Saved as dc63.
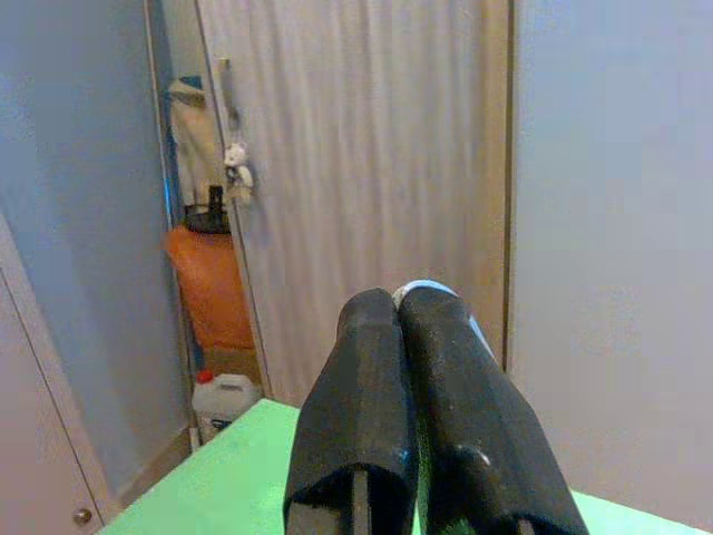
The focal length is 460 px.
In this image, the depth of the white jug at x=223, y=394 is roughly 1.02 metres.
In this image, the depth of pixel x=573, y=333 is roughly 0.63 metres.
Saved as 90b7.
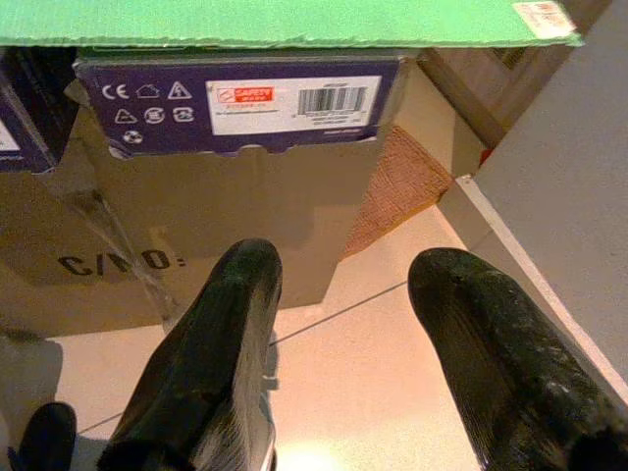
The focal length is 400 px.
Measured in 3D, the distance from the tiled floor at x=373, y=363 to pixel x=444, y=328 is 0.59 metres.
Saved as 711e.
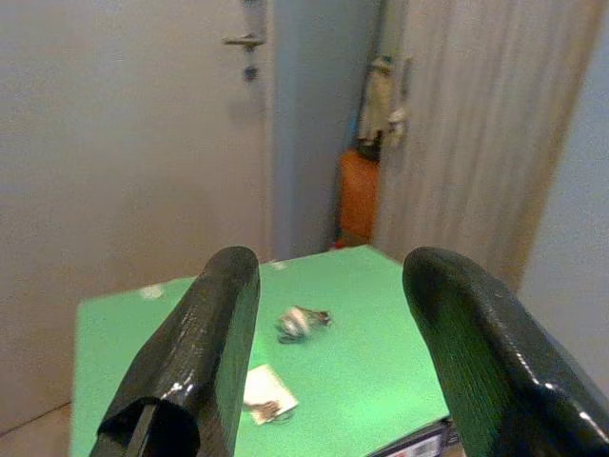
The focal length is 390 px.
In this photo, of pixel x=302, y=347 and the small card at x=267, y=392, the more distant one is pixel x=302, y=347.
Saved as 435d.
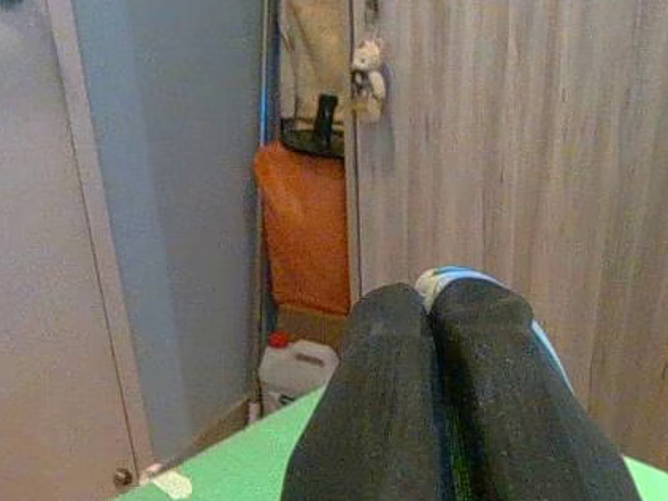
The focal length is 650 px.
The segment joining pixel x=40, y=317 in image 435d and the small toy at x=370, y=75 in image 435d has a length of 0.55 metres.
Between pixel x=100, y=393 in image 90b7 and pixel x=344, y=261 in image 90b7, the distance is 0.43 metres.
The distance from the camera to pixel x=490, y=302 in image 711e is 0.07 metres.
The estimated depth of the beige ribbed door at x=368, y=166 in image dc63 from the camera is 0.75 metres.
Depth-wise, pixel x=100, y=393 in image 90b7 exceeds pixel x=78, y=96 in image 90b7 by 0.41 metres.
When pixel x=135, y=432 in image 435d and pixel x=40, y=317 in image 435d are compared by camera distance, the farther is pixel x=135, y=432 in image 435d.
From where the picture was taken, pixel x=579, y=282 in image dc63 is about 0.60 metres away.
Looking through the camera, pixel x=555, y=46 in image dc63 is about 0.50 metres away.
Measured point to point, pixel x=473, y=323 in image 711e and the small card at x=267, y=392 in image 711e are 0.46 metres apart.
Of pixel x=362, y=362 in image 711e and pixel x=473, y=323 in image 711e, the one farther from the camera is pixel x=362, y=362 in image 711e.
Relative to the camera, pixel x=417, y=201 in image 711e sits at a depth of 1.16 metres.
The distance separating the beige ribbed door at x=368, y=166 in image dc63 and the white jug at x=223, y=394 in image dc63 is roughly 0.62 metres.
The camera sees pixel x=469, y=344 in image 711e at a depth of 0.07 metres.
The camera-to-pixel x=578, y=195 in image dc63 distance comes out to 0.56 metres.
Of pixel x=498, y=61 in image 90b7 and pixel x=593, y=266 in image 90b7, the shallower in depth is pixel x=593, y=266 in image 90b7.
